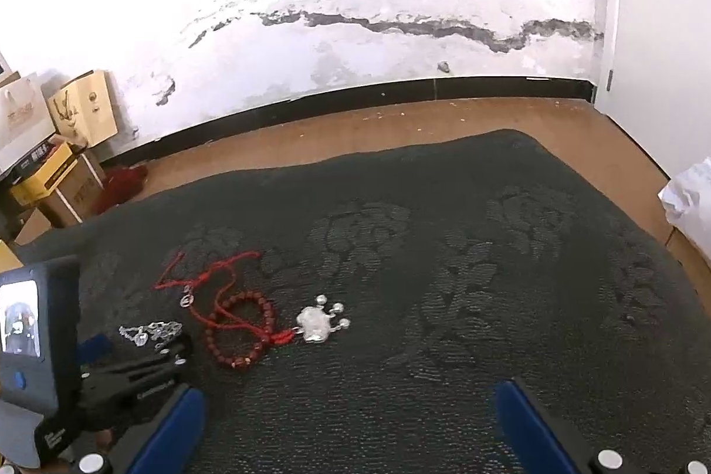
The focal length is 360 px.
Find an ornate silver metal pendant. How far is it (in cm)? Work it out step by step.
Position in the image: (313, 320)
Edges: (303, 338), (342, 303)
Size in pixels = √((342 - 303)² + (338 - 303)²) = 52 px
Physical size ≈ 3.8 cm
Distance from the camera = focal length · physical size / size in pixels = 360 · 3.8 / 52 = 26.3 cm
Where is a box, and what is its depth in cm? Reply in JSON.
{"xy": [81, 111], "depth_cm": 109.5}
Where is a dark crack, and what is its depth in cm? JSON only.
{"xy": [577, 29], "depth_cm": 104.5}
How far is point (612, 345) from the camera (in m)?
0.21
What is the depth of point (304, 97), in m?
1.37
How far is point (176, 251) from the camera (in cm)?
34.6
